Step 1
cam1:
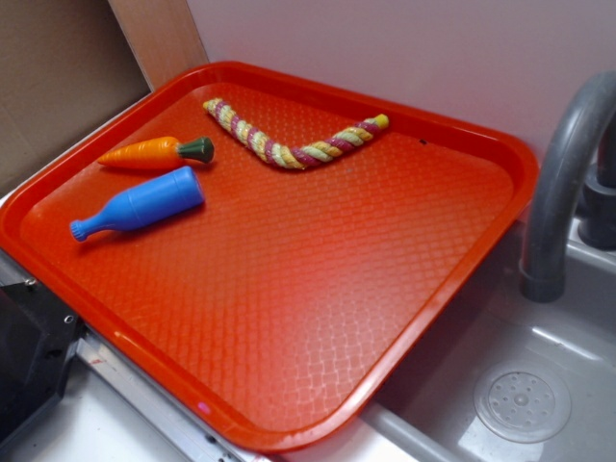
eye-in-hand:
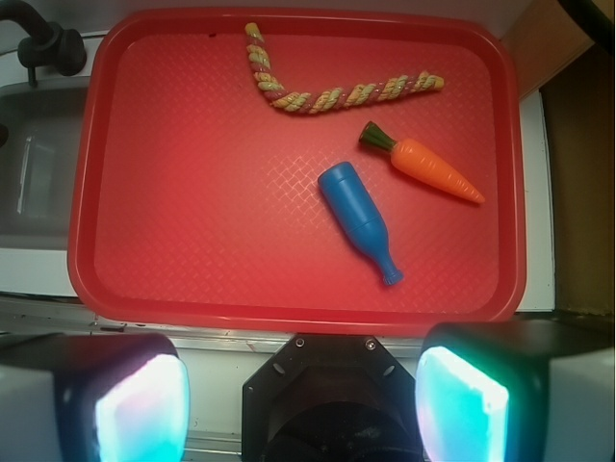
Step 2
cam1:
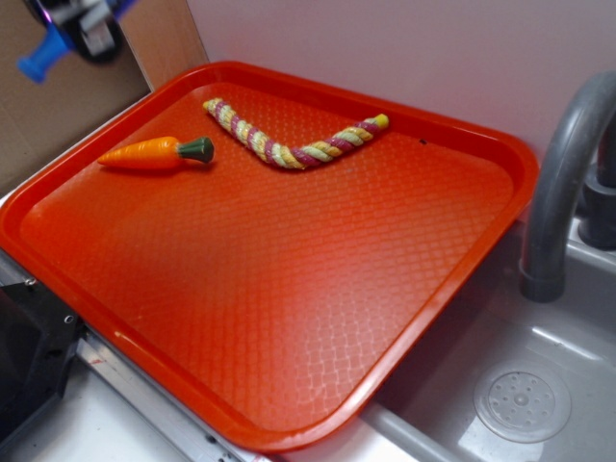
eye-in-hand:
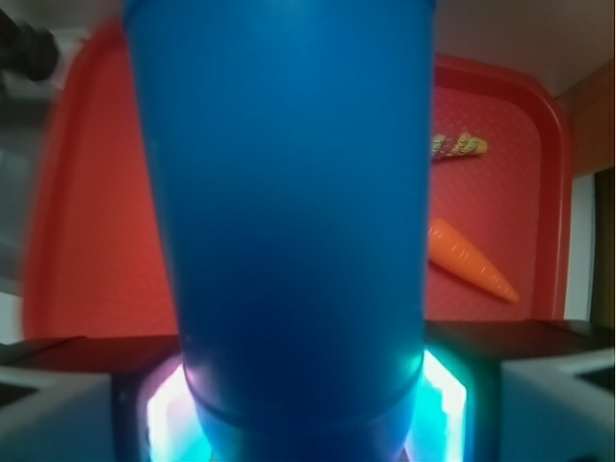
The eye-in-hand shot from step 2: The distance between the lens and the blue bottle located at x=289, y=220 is 4.7 cm.
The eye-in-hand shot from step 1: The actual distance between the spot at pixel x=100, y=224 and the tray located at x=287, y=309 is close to 19.6 cm.
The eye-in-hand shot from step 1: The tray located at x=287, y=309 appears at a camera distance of 28.7 cm.
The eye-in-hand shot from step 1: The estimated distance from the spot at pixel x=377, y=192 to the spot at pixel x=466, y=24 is 19.3 cm.
